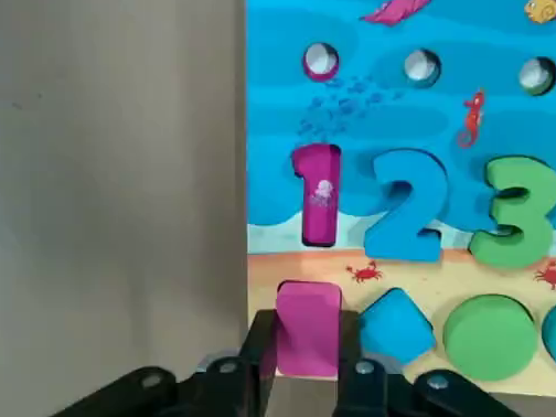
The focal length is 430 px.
How big is the gap between the gripper tips and the pink block @ x=308, y=328?
Answer: 0.6 inches
